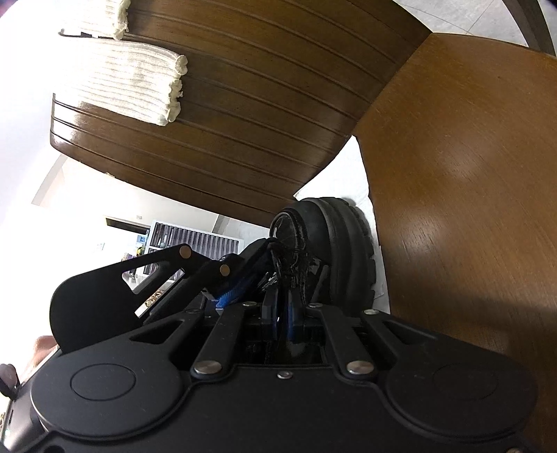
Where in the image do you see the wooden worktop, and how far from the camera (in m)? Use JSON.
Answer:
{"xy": [470, 174], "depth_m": 0.158}

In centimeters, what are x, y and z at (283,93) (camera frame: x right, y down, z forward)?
(0.1, -17.5, 28.8)

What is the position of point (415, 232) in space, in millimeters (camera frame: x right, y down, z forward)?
(113, -2, 200)

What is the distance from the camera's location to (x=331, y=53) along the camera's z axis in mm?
252

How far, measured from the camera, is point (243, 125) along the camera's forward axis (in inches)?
12.27

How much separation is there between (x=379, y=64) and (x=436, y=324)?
29.1 cm

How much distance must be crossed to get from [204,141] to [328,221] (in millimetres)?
201

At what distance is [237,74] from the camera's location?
26.8cm

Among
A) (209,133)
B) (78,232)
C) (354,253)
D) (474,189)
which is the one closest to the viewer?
(474,189)

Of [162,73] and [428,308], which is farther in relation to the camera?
[162,73]

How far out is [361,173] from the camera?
0.29 metres

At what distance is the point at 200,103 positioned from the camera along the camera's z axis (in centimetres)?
28.5

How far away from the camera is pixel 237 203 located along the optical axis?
39.8cm

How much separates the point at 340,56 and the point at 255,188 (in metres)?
0.22

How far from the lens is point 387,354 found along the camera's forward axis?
0.06 metres

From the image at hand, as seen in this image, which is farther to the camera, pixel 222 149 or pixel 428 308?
pixel 222 149

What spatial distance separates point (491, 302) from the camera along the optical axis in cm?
12.3

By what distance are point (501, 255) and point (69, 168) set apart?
3.40 meters
